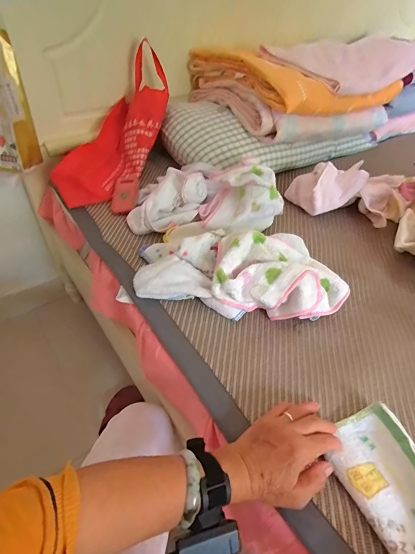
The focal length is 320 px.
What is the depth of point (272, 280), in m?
0.529
